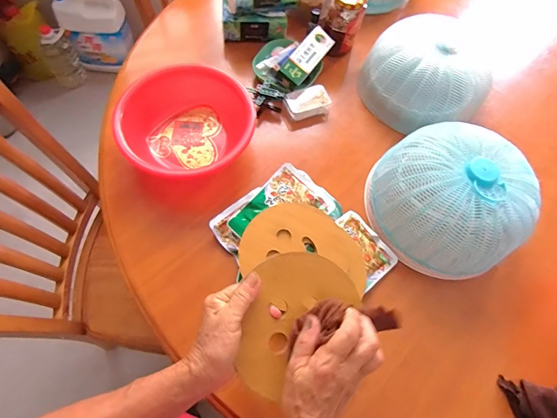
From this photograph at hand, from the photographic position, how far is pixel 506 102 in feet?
2.350

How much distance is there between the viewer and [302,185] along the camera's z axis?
58.4 cm

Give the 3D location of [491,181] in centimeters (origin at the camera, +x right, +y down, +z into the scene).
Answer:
(29.1, -3.8, 49.9)

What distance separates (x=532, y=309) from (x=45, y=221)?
922 millimetres

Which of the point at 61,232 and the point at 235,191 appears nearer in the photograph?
the point at 235,191

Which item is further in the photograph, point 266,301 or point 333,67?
point 333,67

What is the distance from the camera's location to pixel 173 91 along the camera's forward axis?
0.639 m

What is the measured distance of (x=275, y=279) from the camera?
398 mm

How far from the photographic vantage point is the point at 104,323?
2.582ft

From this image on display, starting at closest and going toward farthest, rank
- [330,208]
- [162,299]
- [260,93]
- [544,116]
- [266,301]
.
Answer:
[266,301] → [162,299] → [330,208] → [260,93] → [544,116]

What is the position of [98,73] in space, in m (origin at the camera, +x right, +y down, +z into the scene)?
(-0.833, -0.624, 1.568)

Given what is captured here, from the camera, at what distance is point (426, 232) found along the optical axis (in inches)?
20.10

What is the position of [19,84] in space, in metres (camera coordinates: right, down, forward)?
(-1.142, -0.548, 1.479)

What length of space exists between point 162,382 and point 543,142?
0.776m

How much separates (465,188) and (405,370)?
0.886ft

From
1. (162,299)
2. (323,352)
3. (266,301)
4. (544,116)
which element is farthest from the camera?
(544,116)

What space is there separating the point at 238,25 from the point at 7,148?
1.695 ft

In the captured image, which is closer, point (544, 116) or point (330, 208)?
point (330, 208)

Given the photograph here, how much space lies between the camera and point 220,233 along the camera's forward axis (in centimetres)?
55.6

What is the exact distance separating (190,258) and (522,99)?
713 mm

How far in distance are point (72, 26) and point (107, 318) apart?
126.2 centimetres

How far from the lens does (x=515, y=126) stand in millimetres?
705

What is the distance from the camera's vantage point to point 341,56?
751mm
